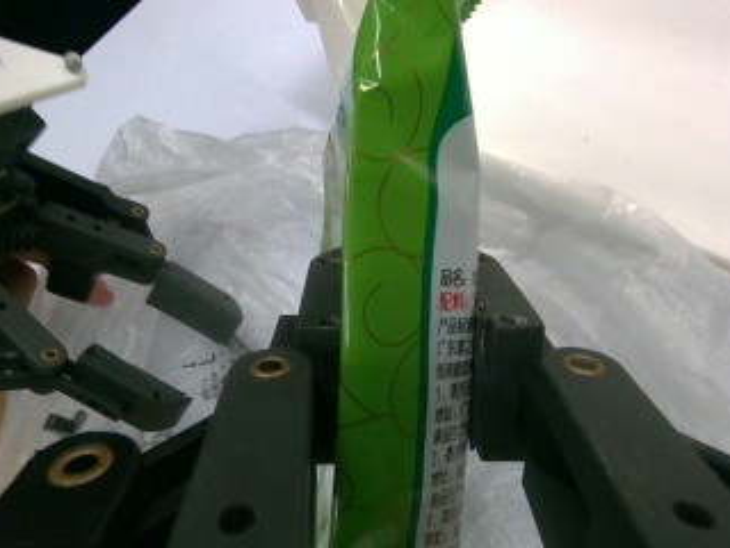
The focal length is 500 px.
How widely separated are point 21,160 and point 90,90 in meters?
0.252

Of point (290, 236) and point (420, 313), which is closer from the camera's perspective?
point (420, 313)

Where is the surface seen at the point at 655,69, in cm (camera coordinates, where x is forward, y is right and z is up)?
(23.0, 13.7, 9.6)

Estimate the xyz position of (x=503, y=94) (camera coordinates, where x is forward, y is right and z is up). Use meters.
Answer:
(0.255, 0.072, 0.093)

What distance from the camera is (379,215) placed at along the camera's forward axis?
0.242 ft

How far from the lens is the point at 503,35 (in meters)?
0.274

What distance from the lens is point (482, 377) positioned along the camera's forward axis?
0.079 meters

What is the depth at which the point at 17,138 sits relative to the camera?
16.0cm

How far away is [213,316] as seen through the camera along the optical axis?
21.3 cm

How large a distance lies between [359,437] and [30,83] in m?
0.150

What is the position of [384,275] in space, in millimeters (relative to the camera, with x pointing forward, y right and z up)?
(75, 3, 0)

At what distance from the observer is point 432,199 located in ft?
0.242

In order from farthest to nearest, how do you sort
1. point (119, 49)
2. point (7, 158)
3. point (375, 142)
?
1. point (119, 49)
2. point (7, 158)
3. point (375, 142)

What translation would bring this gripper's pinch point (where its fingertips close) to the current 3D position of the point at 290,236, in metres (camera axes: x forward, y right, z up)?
(0.149, -0.049, 0.026)

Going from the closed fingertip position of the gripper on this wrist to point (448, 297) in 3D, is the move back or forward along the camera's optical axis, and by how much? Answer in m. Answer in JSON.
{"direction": "back", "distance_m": 0.036}

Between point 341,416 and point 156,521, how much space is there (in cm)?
2.9

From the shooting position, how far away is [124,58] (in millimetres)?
409

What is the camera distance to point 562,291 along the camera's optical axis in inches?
7.34

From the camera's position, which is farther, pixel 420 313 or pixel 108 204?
pixel 108 204

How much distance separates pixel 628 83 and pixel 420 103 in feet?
0.684

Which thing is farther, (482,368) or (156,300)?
(156,300)

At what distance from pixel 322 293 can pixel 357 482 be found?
0.107 ft

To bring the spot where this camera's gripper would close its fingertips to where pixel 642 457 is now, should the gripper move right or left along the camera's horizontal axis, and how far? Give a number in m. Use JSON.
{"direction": "right", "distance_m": 0.021}

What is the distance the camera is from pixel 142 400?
169 millimetres

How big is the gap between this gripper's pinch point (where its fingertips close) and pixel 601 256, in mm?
110

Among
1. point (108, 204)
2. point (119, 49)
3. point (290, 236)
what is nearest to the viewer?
point (108, 204)
